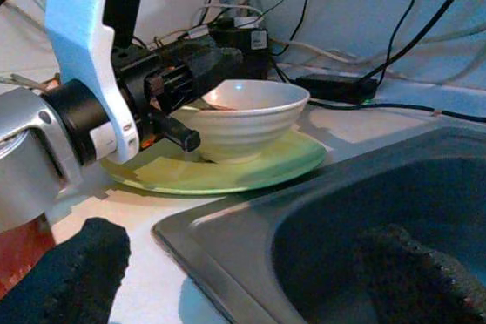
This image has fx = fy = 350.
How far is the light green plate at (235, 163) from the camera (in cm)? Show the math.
Physical span ≈ 20.5 cm
Edge pixels: (108, 172), (323, 158)
Span in pixels = √((323 − 108)² + (172 − 158)²) = 215 px
Depth = focal length × physical span ÷ span in pixels = 350 × 20.5 ÷ 215 = 33.4 cm
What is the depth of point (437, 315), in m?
0.07
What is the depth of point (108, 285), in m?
0.09
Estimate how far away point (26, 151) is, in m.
0.18
